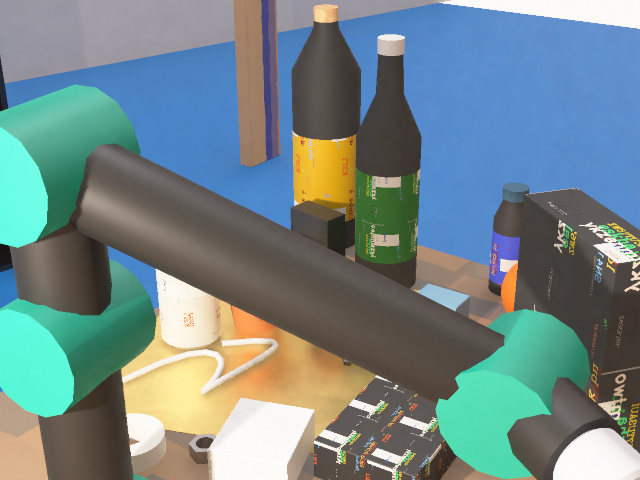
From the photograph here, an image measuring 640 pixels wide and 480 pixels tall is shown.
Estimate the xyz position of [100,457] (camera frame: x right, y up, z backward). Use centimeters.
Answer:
(-15.9, -15.8, -67.6)

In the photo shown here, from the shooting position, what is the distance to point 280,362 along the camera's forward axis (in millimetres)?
987

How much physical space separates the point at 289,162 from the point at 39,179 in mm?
2720

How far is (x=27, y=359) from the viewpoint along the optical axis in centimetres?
62.5

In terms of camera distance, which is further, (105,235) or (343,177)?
(343,177)

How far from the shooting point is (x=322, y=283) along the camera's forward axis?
0.598 meters

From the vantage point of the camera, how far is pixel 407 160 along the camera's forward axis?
3.469ft

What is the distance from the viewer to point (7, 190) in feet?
1.868

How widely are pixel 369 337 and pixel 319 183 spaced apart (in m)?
0.606

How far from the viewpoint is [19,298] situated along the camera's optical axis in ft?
2.084

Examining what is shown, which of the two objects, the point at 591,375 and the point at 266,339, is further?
the point at 266,339

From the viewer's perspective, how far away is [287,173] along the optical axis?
3165 millimetres

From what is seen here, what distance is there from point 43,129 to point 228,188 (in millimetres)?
2485

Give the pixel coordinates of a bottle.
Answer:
(388, 173)

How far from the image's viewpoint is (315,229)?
3.736ft

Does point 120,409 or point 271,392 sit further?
point 271,392

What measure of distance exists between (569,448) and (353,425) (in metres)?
0.280

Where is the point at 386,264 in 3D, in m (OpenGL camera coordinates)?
(0.079, -0.029, -1.108)
